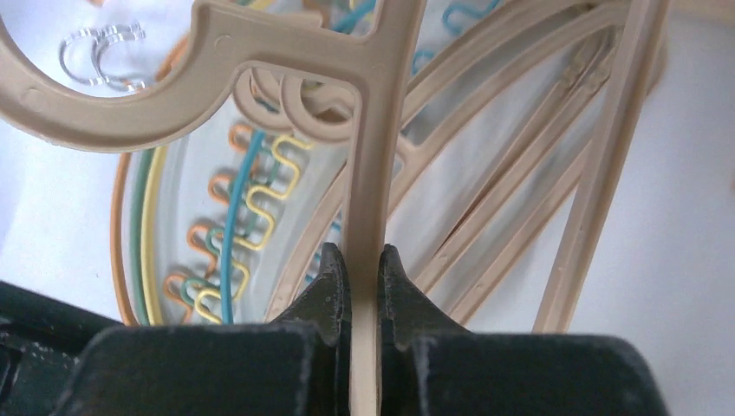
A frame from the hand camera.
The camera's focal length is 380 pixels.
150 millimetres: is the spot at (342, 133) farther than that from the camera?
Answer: yes
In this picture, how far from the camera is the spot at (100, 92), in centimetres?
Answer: 35.1
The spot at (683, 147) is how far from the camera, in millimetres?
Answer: 293
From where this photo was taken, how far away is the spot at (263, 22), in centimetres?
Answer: 10.9
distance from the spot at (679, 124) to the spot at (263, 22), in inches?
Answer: 13.2
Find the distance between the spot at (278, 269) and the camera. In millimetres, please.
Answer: 316
